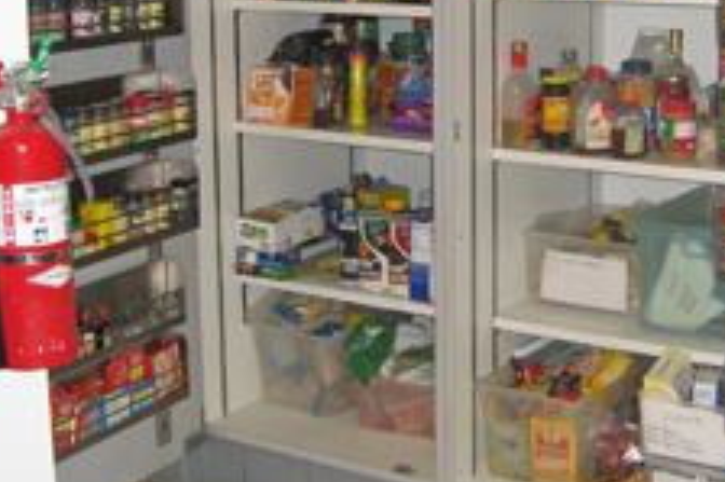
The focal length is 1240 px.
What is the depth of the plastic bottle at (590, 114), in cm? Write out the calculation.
Edge pixels: (597, 66), (591, 153)
Actual span ≈ 20.9 cm
Span in pixels = √((597 - 591)² + (153 - 66)²) = 87 px
Depth = focal length · actual span / span in pixels = 1240 · 20.9 / 87 = 297.9 cm
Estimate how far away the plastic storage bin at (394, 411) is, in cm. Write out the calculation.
Edge pixels: (354, 397), (434, 412)
Actual span ≈ 21.6 cm
Span in pixels = √((434 - 354)² + (412 - 397)²) = 81 px
Depth = focal length · actual span / span in pixels = 1240 · 21.6 / 81 = 330.7 cm
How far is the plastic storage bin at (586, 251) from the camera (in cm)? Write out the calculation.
Edge pixels: (526, 258), (637, 258)
Actual span ≈ 27.7 cm
Span in pixels = 637 - 526 = 111 px
Depth = focal length · actual span / span in pixels = 1240 · 27.7 / 111 = 309.4 cm
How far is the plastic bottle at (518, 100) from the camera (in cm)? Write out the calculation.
Edge pixels: (518, 39), (517, 148)
Actual span ≈ 27.4 cm
Span in pixels = √((518 - 517)² + (148 - 39)²) = 109 px
Depth = focal length · actual span / span in pixels = 1240 · 27.4 / 109 = 311.7 cm
